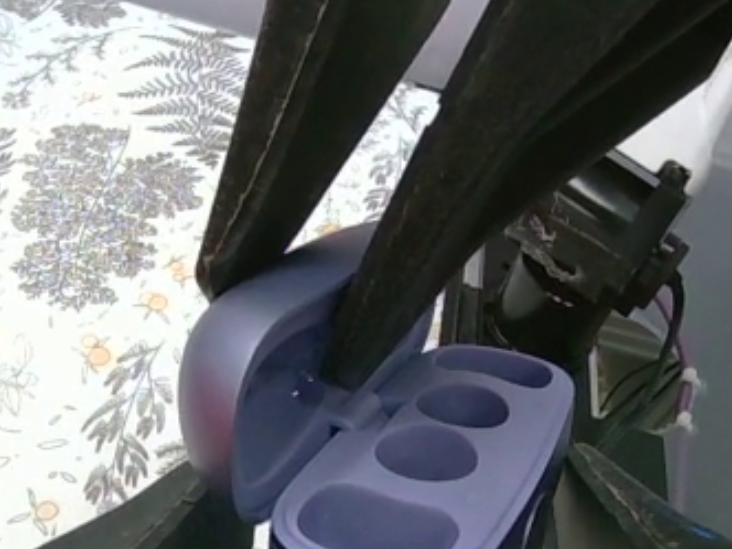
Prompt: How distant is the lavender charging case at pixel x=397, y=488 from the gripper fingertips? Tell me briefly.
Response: About 4.6 centimeters straight-line.

